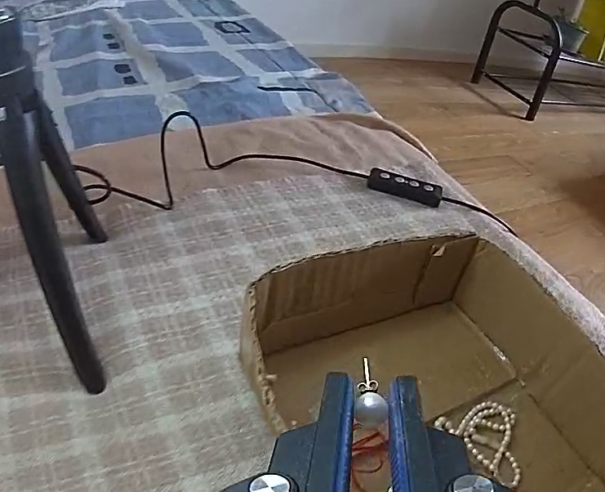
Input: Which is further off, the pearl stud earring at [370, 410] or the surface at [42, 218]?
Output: It would be the surface at [42, 218].
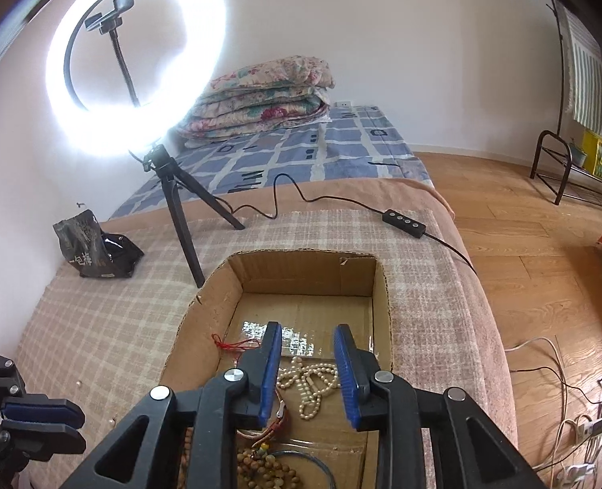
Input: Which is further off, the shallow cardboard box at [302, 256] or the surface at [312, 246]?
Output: It would be the surface at [312, 246].
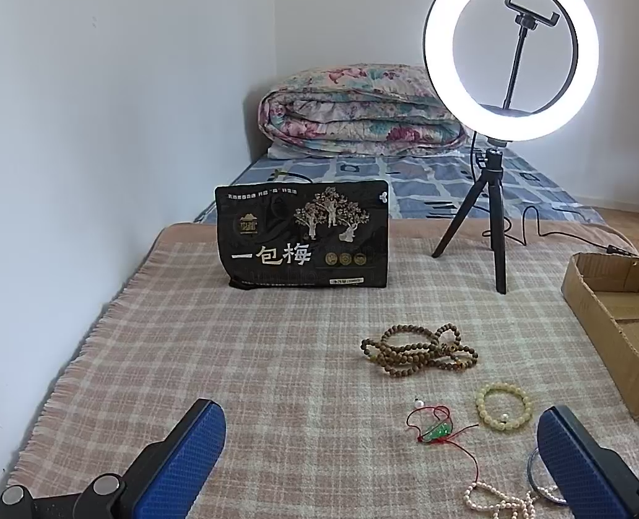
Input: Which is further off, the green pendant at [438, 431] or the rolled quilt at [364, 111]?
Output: It would be the rolled quilt.
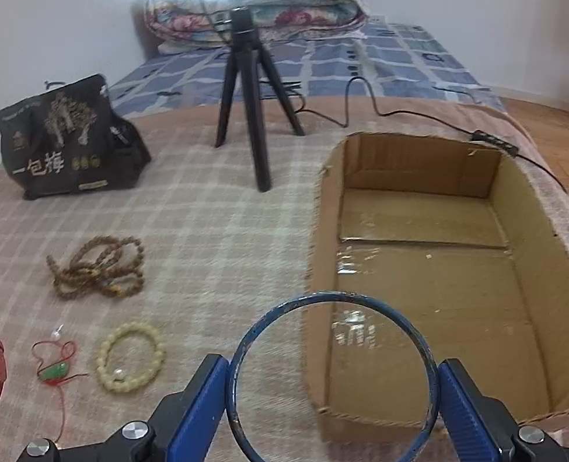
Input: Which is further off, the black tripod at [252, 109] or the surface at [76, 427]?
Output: It would be the black tripod at [252, 109].
